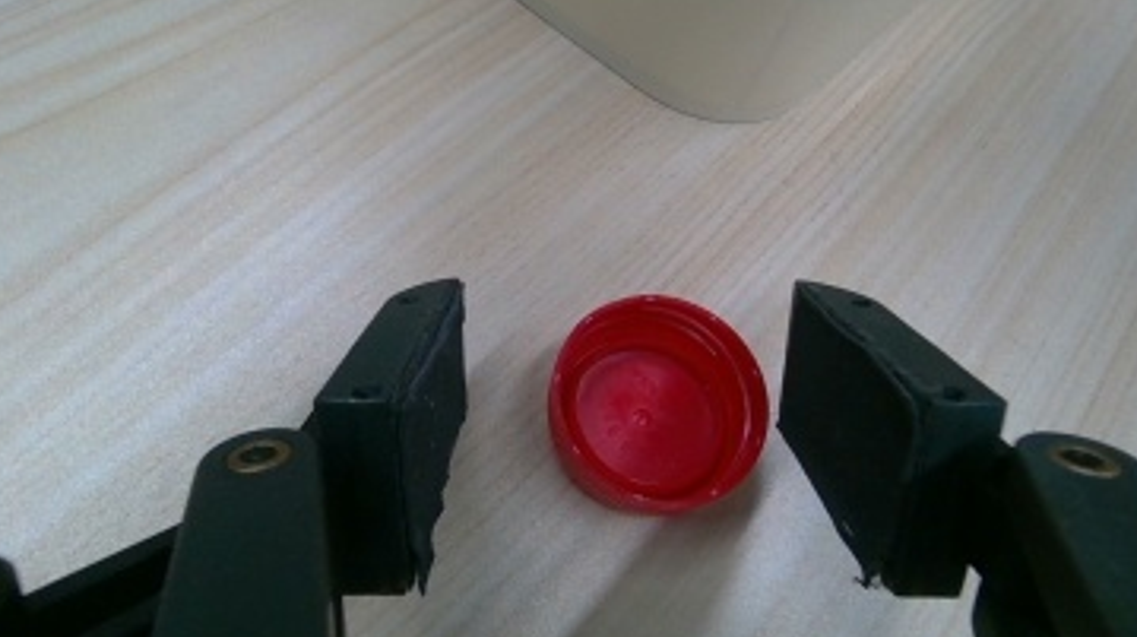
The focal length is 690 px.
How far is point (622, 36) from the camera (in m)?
0.137
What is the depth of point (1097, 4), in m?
0.185
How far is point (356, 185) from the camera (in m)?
0.124
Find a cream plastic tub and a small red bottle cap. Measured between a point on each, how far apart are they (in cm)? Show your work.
Cream plastic tub: at (726, 7), depth ~ 11.9 cm
Small red bottle cap: at (657, 400), depth ~ 10.9 cm
Offset across the image ~ 6.8 cm
Depth offset = 11.9 - 10.9 = 1.0 cm
Distance = sqrt(offset across the image**2 + depth offset**2) = sqrt(6.8**2 + 1.0**2) = 6.9 cm
